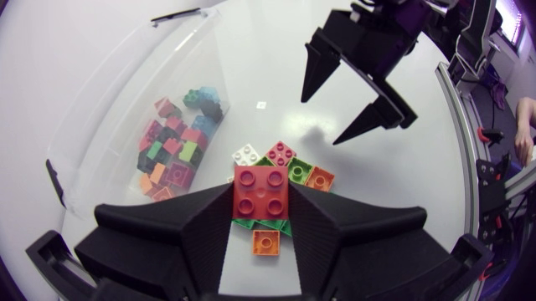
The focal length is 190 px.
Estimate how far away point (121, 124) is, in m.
0.12
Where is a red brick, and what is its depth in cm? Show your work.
Pixel: (261, 191)
Edge pixels: (260, 165), (260, 220)
Size in pixels = 220 − 165 = 55 px
Actual size ≈ 3.0 cm
Depth = focal length × actual size ÷ size in pixels = 190 × 3.0 ÷ 55 = 10.4 cm
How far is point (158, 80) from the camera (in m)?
0.15
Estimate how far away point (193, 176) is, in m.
0.28
